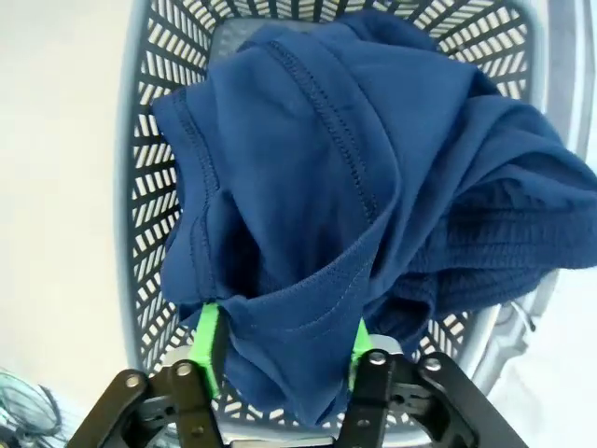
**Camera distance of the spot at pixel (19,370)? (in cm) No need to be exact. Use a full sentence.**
The spot at pixel (19,370) lies at roughly 36 cm from the camera.

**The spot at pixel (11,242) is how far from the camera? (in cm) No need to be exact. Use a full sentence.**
From the lens, the spot at pixel (11,242) is about 30 cm away.

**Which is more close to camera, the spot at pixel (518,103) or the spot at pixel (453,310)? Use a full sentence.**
Between the spot at pixel (518,103) and the spot at pixel (453,310), the one that comes first in depth is the spot at pixel (518,103).

